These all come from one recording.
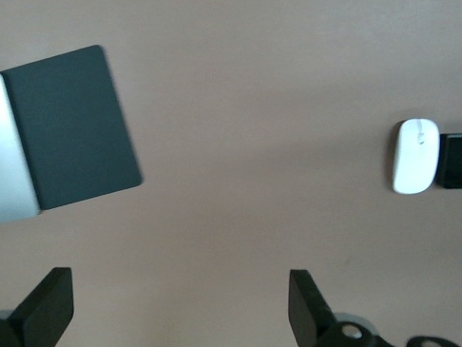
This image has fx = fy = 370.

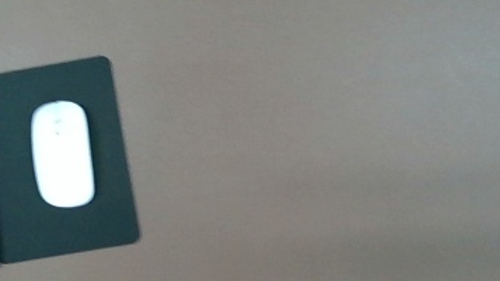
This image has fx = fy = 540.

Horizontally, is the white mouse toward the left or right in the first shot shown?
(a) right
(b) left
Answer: (a) right
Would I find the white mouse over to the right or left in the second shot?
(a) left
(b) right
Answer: (a) left
